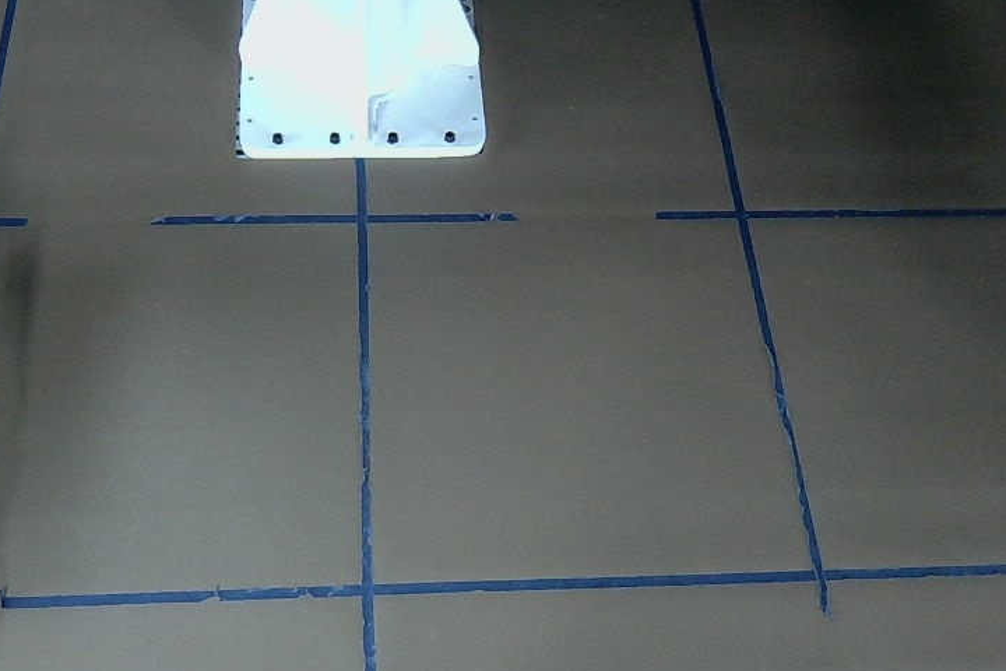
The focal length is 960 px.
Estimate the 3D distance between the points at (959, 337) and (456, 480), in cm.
53.4
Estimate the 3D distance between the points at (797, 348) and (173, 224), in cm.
63.8
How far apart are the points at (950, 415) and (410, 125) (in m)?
0.621
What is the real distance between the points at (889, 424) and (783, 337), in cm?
13.1
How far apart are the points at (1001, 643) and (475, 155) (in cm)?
69.0
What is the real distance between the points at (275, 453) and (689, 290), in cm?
44.8
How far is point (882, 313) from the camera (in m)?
0.974
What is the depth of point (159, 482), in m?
0.871
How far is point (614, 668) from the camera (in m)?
0.814
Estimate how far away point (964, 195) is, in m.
1.054
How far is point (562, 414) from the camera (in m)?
0.915
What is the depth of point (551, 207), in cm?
101.5
